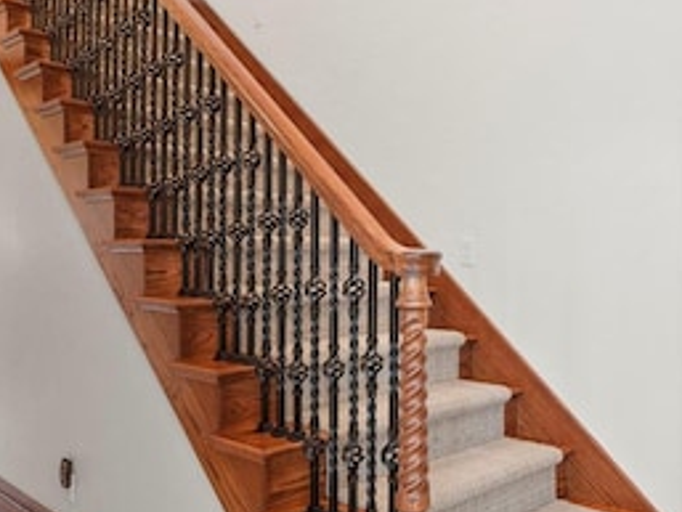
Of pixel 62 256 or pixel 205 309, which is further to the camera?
pixel 62 256

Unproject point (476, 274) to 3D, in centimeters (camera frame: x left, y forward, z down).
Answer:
(-53, 301, 7)

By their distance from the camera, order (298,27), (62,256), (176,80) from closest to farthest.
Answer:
(176,80) → (62,256) → (298,27)

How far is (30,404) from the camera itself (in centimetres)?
366

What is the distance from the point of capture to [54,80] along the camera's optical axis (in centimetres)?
360

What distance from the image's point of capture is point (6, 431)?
12.9 ft

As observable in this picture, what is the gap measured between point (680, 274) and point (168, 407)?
5.25 ft

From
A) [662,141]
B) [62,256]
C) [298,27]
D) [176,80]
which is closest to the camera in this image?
[662,141]

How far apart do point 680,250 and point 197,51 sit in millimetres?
1562

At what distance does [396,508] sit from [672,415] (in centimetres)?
98

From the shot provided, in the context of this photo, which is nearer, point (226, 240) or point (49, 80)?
point (226, 240)

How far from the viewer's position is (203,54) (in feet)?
8.14

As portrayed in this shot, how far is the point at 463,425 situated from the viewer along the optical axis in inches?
103

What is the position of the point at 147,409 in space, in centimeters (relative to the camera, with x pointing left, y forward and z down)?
(59, 271, 49)

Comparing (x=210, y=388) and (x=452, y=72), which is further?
(x=452, y=72)

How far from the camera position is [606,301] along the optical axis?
2468 millimetres

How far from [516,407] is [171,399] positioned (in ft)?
3.76

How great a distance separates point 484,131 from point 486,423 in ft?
3.51

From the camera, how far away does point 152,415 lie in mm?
2680

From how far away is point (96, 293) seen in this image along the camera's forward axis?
3.05 m

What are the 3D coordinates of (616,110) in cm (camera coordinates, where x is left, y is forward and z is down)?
(-86, 239, -46)

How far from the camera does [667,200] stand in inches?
88.2

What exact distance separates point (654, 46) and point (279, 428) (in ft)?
5.06
